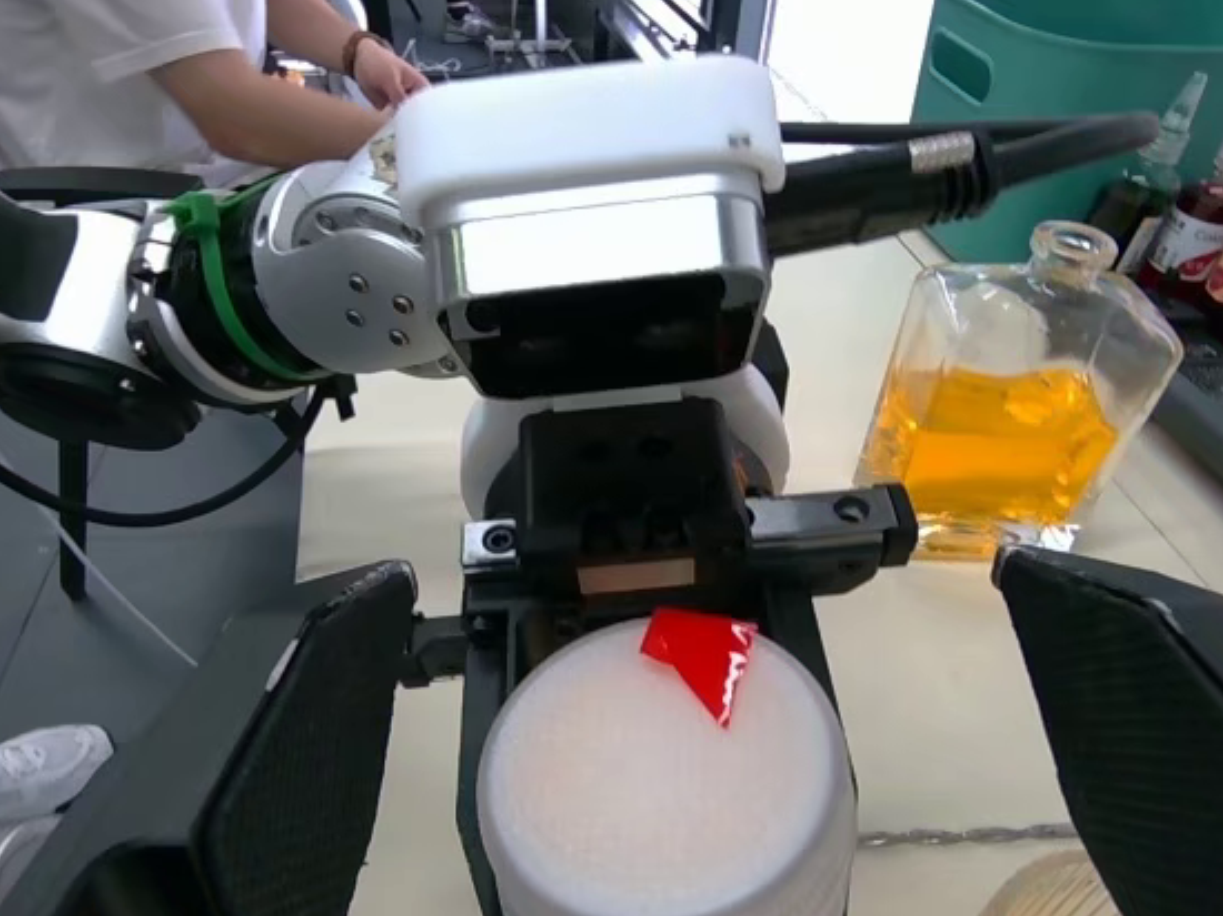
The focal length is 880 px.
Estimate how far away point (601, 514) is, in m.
0.131
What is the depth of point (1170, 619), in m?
0.072
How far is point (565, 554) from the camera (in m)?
0.129
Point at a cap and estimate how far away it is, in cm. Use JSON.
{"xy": [672, 850], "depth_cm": 8.1}
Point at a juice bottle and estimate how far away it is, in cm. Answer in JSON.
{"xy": [1210, 207], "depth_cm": 48.7}
